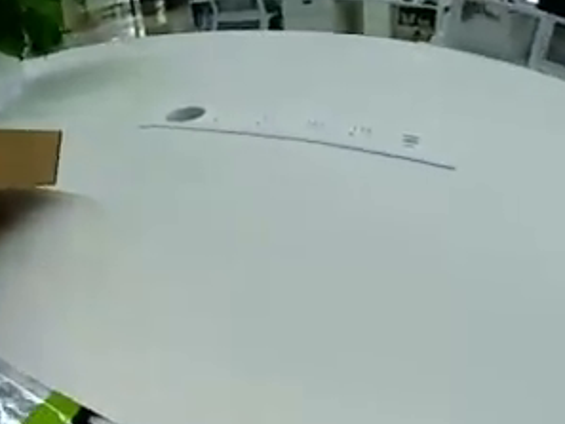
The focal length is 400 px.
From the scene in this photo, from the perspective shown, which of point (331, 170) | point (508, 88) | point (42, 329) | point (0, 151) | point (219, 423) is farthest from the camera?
point (508, 88)

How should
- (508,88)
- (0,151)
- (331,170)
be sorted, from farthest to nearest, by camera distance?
(508,88)
(331,170)
(0,151)

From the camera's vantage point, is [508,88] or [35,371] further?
[508,88]

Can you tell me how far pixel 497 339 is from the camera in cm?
15.7

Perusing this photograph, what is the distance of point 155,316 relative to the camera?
0.172 metres

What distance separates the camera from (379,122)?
364 millimetres

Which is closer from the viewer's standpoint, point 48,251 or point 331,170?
point 48,251

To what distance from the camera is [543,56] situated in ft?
4.838

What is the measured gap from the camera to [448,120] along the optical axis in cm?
37.9

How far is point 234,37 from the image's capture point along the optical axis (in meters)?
0.836

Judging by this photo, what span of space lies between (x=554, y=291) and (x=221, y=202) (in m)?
0.206

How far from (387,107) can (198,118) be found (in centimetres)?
19.1

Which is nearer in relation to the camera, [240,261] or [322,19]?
[240,261]

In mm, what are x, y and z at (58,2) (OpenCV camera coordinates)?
(-333, -351, 503)

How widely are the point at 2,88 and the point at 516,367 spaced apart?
75.8 cm

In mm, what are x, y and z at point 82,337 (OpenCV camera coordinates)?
(-91, 56, 161)

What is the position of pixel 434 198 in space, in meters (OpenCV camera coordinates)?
(0.101, -0.011, 0.254)

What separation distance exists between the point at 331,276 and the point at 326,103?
0.860ft

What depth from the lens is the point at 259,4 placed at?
113.82 inches

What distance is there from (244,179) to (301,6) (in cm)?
288.5

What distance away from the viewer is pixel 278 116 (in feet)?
1.245

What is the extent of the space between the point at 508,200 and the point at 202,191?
0.705 feet

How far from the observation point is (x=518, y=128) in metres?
0.379
